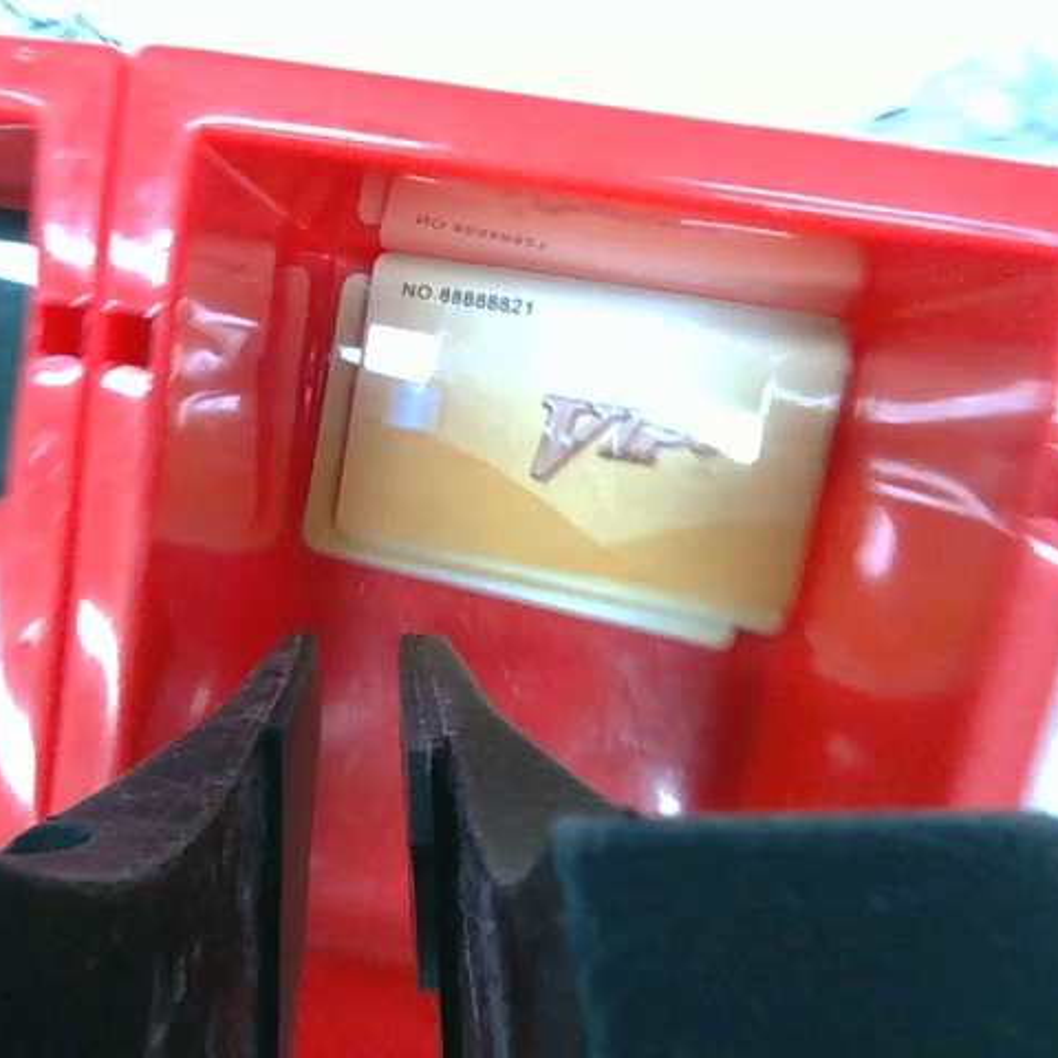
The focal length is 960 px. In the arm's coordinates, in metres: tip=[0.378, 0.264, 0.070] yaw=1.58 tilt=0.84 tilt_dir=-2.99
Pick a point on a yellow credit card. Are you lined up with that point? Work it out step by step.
Yellow credit card: pixel (576, 428)
Going straight down, the gripper lands at: (406, 614)
Offset right in the image ~ 0.033 m
Offset up in the image ~ 0.036 m
Image right, in the arm's axes = (cos(yaw), sin(yaw)) = (cos(1.58), sin(1.58)) = (-0.009, 1.000)
Image up, in the arm's axes = (-sin(yaw), cos(yaw)) = (-1.000, -0.009)
Move = offset right * image right + offset up * image up = 0.033 * (-0.009, 1.000) + 0.036 * (-1.000, -0.009) = (-0.036, 0.033) m
Target = tip + move = (0.378, 0.264) + (-0.036, 0.033) = (0.342, 0.297) m
Length of the move = sqrt((-0.036)**2 + 0.033**2) = 0.049 m
Lined up (within 0.02 m)? 0.049 >= 0.02, so no
